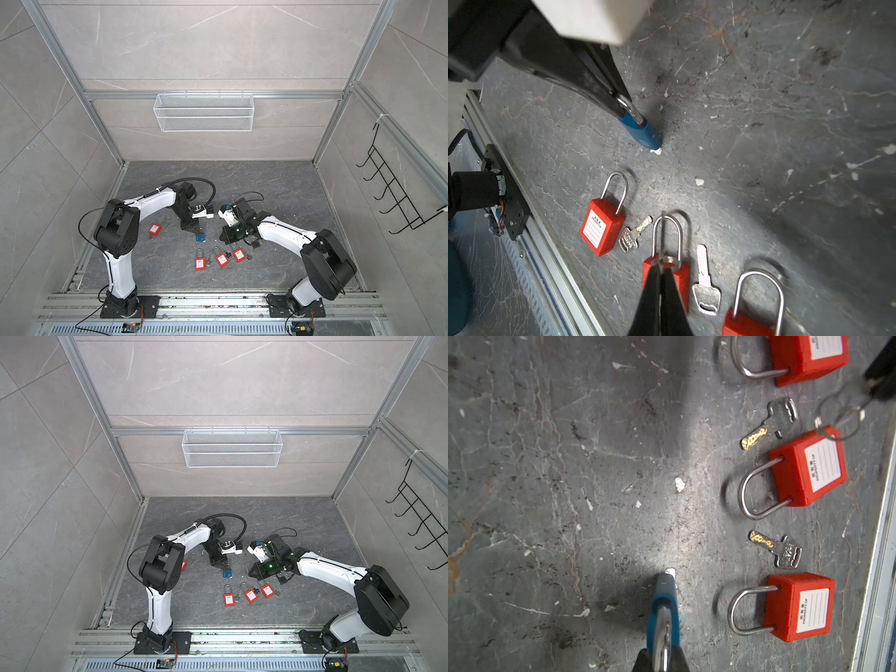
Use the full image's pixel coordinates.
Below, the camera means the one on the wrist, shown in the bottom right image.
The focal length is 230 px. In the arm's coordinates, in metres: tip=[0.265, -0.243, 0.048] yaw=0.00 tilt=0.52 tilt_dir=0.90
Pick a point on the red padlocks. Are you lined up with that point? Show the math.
Red padlocks: pixel (806, 467)
Where the gripper would land: (633, 623)
Gap right in the image ≈ 0.107 m
Gap up in the image ≈ 0.085 m
Image right, in the arm's axes = (cos(yaw), sin(yaw)) = (cos(0.00), sin(0.00)) = (1.000, 0.000)
Image up, in the arm's axes = (-sin(yaw), cos(yaw)) = (0.000, 1.000)
Move = gap right * image right + gap up * image up = 0.107 * (1.000, 0.000) + 0.085 * (0.000, 1.000) = (0.107, 0.085) m
Goal = tip + move = (0.265, -0.243) + (0.107, 0.085) = (0.372, -0.158) m
Distance to move = sqrt(0.107^2 + 0.085^2) = 0.137 m
Lined up (within 0.02 m)? 0.137 >= 0.02, so no
